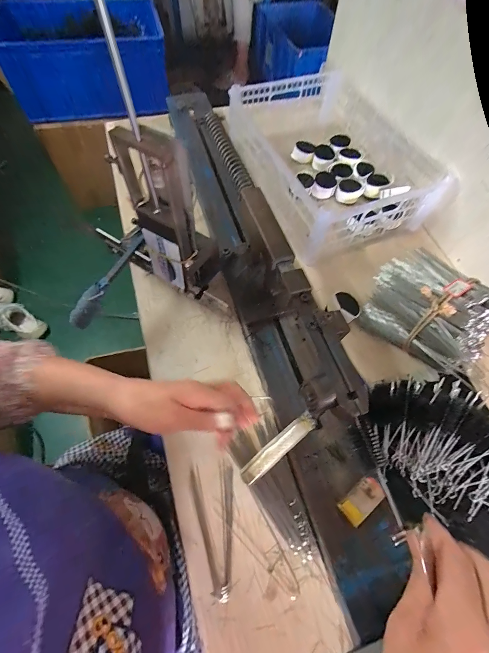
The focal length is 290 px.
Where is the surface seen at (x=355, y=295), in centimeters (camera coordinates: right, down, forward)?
(24.3, -6.4, 63.3)

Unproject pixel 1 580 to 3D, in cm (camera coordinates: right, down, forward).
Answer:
(-13.0, 13.6, 14.6)

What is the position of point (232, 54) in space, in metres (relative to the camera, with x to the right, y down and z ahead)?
(-0.064, -1.482, 1.645)

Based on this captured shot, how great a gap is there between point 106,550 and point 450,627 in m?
0.234

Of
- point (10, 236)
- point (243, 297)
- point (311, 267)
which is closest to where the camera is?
point (243, 297)

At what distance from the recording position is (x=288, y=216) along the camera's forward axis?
579 millimetres

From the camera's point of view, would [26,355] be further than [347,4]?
No

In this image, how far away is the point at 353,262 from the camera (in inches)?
23.48

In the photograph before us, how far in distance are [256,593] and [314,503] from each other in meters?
0.125

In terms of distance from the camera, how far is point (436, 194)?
0.526 metres

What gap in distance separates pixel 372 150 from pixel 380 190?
106 mm

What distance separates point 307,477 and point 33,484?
28.2 cm

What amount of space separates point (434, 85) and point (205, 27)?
1.779 meters

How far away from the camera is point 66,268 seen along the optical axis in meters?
1.359

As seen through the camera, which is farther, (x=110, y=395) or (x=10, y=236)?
(x=10, y=236)

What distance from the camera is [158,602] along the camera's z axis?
23.6 centimetres

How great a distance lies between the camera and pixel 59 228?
1.194 meters

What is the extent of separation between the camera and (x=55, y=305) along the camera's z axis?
4.481 ft

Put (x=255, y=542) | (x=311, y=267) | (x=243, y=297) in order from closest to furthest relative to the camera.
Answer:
(x=255, y=542), (x=243, y=297), (x=311, y=267)

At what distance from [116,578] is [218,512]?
0.544ft

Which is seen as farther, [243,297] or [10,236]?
[10,236]

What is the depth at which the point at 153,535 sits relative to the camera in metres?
0.290

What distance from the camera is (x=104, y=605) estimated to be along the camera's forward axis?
19.4cm
